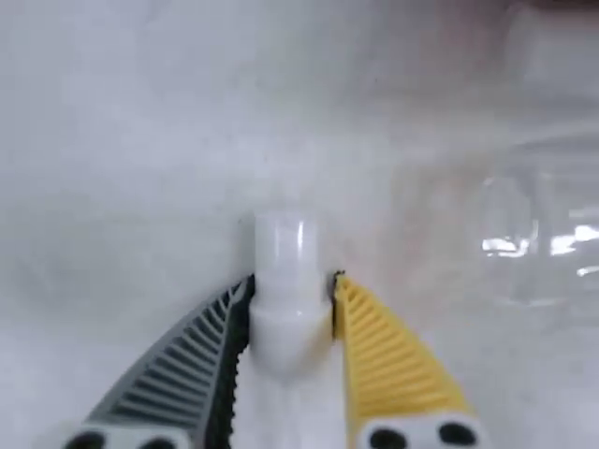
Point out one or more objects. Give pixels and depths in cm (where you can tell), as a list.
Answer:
- white table (141, 112): 11.9 cm
- clear bottle (547, 234)

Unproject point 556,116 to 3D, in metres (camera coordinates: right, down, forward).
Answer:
(0.070, -0.030, 0.117)

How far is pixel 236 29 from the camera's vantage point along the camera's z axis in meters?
0.11

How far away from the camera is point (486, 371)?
14.2 centimetres

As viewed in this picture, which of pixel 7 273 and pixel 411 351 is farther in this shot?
pixel 7 273

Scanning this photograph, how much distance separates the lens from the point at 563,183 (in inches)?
4.84

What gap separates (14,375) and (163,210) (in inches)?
3.27

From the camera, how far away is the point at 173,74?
0.382 ft

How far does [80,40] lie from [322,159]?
73mm

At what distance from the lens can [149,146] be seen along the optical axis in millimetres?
122

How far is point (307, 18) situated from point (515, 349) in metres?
0.12

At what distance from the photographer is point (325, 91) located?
0.12m

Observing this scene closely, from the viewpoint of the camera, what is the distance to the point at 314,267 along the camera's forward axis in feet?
0.37

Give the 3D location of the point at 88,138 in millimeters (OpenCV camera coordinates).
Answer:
(-61, -25, 122)

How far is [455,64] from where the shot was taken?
0.11 meters

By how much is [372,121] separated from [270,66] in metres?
0.03

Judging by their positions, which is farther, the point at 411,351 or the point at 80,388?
the point at 80,388
